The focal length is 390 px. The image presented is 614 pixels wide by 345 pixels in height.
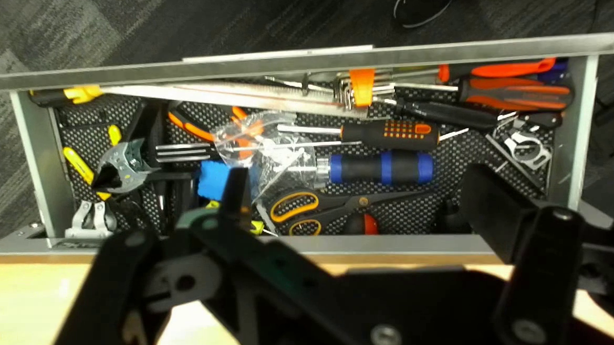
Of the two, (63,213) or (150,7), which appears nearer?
(63,213)

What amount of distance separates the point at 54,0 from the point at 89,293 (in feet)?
5.308

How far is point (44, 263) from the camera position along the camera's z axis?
17.86 inches

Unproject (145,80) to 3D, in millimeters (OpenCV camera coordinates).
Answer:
(-187, -107, 443)

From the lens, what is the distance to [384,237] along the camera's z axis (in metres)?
0.449

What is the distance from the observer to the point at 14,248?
49.7cm

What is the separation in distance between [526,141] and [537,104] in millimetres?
53

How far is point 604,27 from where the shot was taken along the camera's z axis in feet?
3.882

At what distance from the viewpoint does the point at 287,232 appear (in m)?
0.509

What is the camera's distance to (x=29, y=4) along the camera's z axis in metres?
1.339

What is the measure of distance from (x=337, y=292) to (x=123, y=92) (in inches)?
18.64

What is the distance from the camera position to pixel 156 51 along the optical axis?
4.383 ft

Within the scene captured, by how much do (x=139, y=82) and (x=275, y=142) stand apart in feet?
0.569

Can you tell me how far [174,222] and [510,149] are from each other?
43.3cm

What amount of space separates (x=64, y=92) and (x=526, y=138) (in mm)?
571

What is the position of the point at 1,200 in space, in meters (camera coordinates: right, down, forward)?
(-1.250, 0.115, 1.572)

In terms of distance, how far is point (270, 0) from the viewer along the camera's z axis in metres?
1.254

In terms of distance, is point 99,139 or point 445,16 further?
point 445,16

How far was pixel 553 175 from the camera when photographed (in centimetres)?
47.1

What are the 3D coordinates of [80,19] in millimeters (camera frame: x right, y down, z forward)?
(-790, -534, 1333)
